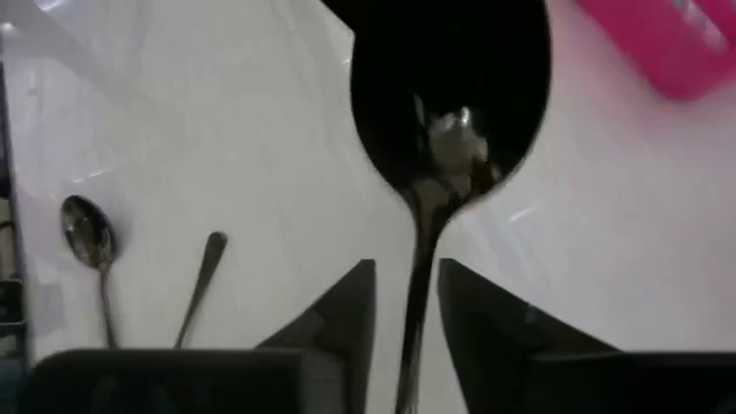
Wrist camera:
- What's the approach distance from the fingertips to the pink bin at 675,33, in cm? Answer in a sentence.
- The approach-axis offset between the TCP and the pink bin at 675,33 is 18.8 cm.
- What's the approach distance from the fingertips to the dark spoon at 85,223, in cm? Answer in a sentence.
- The approach-axis offset between the TCP and the dark spoon at 85,223 is 20.3 cm.
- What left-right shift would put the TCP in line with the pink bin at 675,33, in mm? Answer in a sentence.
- Laterally, the pink bin at 675,33 lies away from the gripper tips by 202 mm right.
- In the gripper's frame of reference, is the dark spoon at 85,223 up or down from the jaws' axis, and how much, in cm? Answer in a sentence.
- The up/down move of the end effector in its own frame that lines it up with the dark spoon at 85,223 is 7.0 cm down.
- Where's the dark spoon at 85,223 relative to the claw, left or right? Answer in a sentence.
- The lateral correction needed for the dark spoon at 85,223 is to the left.
